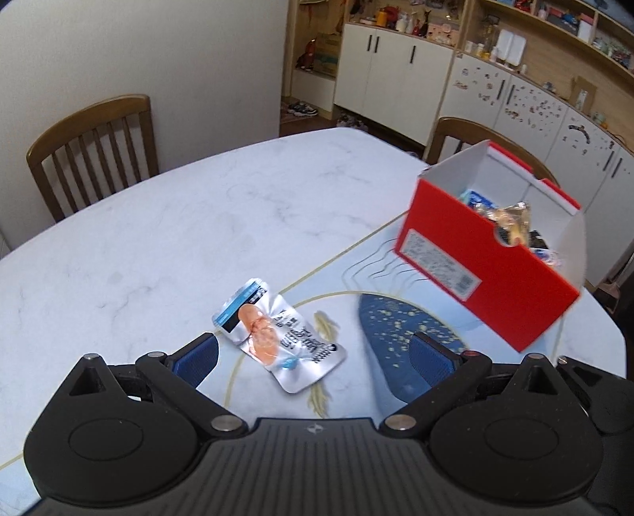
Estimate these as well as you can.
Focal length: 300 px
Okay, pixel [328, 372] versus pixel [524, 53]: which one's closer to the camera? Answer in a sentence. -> Of the two, pixel [328, 372] and pixel [524, 53], the one nearest the camera is pixel [328, 372].
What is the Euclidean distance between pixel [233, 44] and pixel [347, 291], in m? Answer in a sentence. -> A straight line from pixel [233, 44] to pixel [347, 291] would be 1.051 metres long.
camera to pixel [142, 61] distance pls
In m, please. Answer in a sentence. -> The distance from the camera to pixel [142, 61] is 0.661 metres.
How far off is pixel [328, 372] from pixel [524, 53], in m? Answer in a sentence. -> Going straight from pixel [524, 53] to pixel [328, 372] covers 2.329 metres.
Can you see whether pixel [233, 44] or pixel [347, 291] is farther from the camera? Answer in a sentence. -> Checking pixel [233, 44] against pixel [347, 291], the farther from the camera turns out to be pixel [233, 44].
